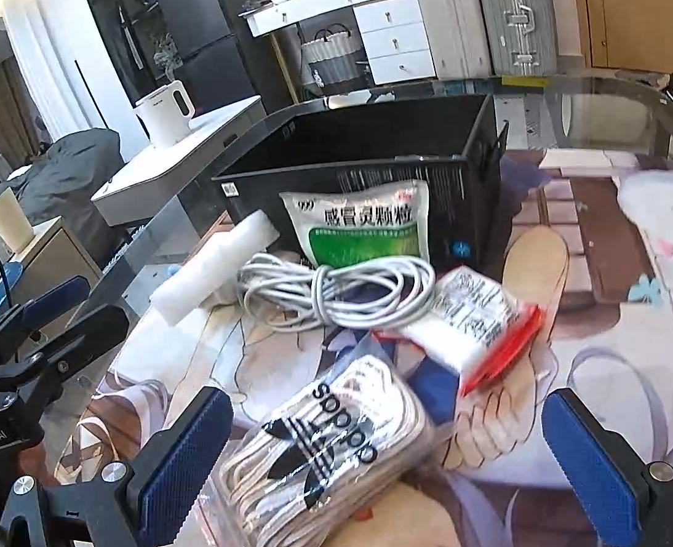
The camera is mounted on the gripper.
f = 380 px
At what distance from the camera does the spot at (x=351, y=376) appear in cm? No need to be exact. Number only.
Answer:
17
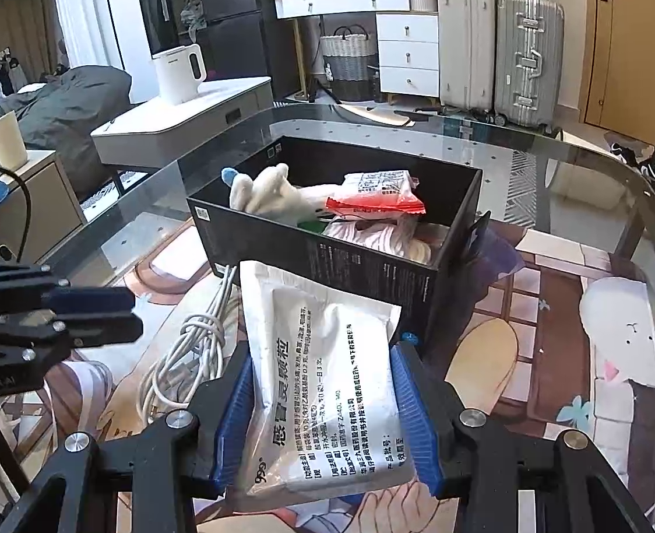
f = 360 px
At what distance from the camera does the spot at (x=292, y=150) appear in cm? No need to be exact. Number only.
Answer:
30
